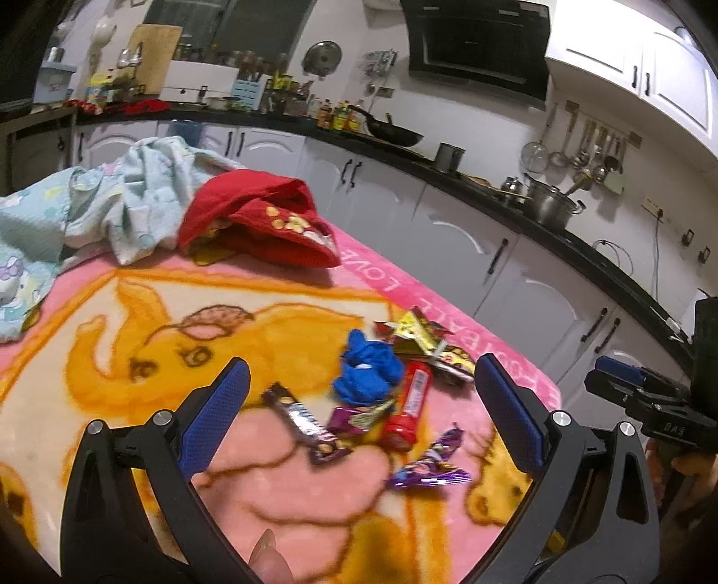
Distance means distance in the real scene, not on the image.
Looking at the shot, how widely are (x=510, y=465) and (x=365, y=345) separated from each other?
203 millimetres

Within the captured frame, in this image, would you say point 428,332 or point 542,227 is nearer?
point 428,332

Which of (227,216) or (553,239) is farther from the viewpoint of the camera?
(553,239)

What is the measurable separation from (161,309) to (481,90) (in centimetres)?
170.3

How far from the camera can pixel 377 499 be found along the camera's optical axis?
16.0 cm

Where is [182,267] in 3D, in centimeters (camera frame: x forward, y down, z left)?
(30.4, -2.3, 22.7)

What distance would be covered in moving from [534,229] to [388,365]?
0.718 m

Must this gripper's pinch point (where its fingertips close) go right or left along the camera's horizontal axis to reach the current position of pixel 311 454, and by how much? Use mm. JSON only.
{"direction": "left", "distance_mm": 36}

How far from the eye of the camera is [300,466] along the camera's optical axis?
16.7cm

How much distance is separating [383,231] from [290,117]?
1.119m

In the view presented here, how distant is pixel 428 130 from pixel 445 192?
817mm

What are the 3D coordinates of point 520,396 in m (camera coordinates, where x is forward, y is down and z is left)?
(0.079, 0.039, -0.056)

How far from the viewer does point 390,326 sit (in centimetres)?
33.4

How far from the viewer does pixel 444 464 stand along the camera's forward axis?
0.174m

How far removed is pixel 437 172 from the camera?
90.0 centimetres

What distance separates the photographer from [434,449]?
0.188 metres

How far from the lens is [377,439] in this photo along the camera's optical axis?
0.684 ft

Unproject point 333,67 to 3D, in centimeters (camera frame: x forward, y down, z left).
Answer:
(161.5, -165.3, 19.7)

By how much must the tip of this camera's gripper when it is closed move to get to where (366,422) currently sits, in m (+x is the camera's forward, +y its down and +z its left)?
(0.069, 0.073, -0.006)

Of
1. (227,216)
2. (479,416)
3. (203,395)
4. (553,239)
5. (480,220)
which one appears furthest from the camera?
(480,220)

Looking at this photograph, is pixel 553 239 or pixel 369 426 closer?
pixel 369 426

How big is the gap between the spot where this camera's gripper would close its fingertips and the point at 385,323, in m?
0.211

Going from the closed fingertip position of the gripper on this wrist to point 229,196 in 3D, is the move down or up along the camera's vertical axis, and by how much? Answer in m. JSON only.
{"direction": "up", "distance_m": 0.148}

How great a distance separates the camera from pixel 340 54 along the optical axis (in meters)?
1.543

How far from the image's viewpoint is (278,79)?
1.425 metres

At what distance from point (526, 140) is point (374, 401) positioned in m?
1.445

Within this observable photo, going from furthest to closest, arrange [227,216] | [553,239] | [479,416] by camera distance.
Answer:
[553,239]
[227,216]
[479,416]
